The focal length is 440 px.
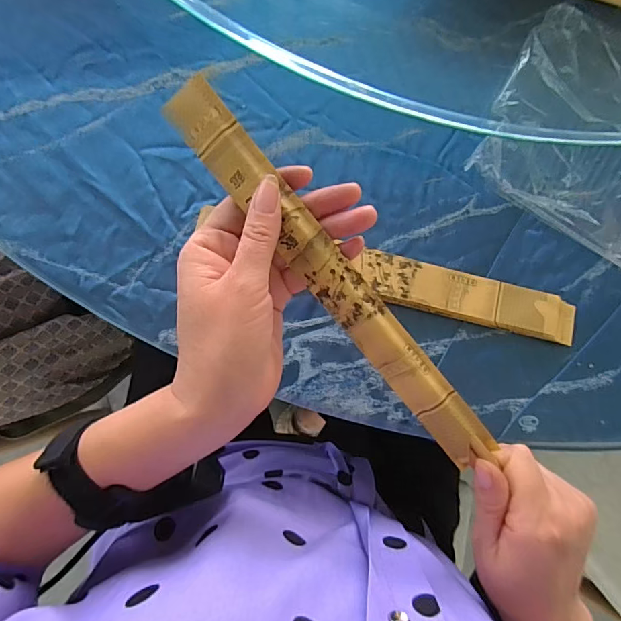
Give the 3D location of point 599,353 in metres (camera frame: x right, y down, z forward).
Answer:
(0.217, 0.032, 0.329)

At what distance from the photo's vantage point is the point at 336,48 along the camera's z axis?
1.117ft

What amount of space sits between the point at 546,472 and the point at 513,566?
0.191 ft

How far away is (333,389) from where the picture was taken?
309 mm

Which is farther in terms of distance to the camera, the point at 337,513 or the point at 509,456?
the point at 337,513

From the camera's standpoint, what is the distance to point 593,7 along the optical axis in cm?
35.4

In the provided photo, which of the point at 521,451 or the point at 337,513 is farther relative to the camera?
the point at 337,513

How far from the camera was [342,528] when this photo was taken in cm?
30.6

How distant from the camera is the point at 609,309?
1.101 ft

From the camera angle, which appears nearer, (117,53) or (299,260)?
(299,260)

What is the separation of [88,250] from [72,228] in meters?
0.018

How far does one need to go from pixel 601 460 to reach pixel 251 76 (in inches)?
26.76

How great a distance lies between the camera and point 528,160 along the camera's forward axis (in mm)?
343

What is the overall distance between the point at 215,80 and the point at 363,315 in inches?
8.64

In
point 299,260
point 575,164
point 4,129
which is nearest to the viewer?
point 299,260

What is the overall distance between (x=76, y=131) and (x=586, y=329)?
1.314 feet

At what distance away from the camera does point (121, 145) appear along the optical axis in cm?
31.7

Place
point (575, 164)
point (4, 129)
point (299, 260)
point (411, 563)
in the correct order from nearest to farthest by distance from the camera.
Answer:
point (299, 260), point (411, 563), point (4, 129), point (575, 164)

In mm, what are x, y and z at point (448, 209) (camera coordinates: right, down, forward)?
(105, -78, 336)

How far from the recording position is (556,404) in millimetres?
322

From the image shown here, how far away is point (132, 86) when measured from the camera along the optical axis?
1.059ft

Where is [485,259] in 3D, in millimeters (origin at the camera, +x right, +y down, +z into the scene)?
(132, -39, 333)

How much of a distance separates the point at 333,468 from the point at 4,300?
1.332ft
